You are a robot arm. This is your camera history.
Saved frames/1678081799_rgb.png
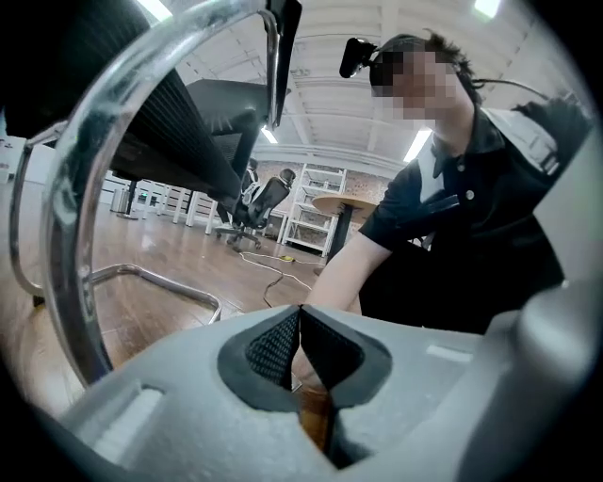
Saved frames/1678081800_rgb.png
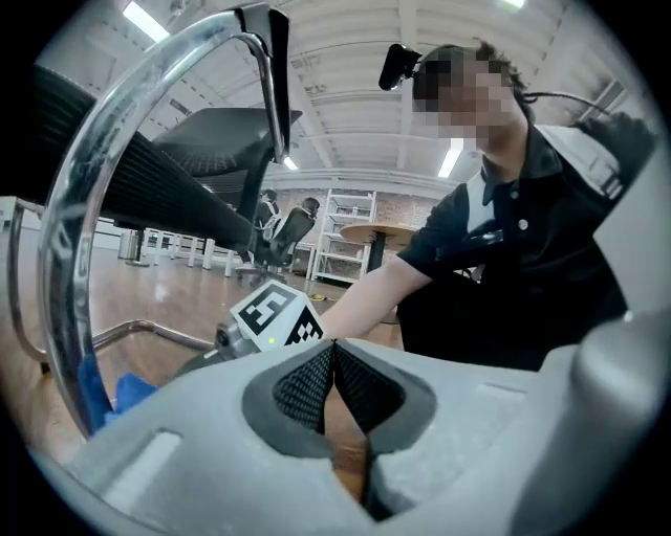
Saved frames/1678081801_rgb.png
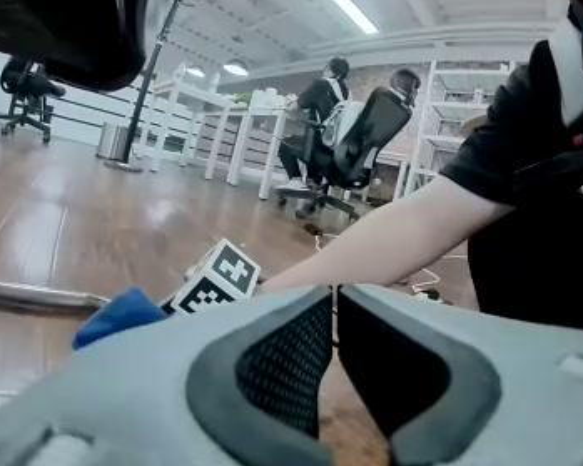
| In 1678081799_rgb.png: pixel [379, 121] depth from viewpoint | 2.09 m |
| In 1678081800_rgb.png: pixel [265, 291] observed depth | 0.16 m |
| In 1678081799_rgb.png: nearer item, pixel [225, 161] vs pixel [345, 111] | Pixel [225, 161] |
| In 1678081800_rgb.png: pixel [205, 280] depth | 1.32 m |
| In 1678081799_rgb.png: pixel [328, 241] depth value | 3.08 m |
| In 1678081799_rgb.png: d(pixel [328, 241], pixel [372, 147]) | 2.52 m |
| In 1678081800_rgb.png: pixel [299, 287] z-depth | 2.17 m |
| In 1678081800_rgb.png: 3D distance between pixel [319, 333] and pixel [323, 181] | 4.50 m |
